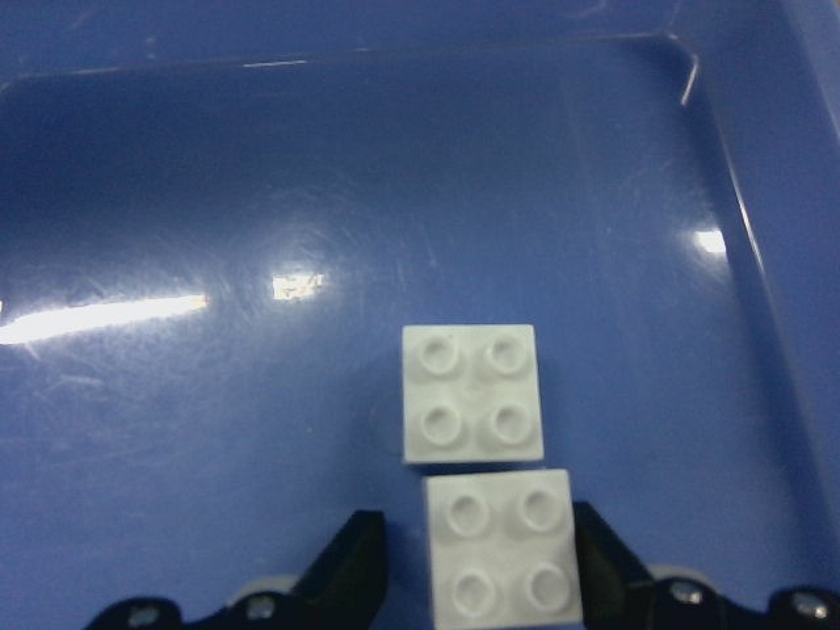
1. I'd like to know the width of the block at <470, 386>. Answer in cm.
3.2 cm
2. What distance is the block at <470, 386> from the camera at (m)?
0.142 m
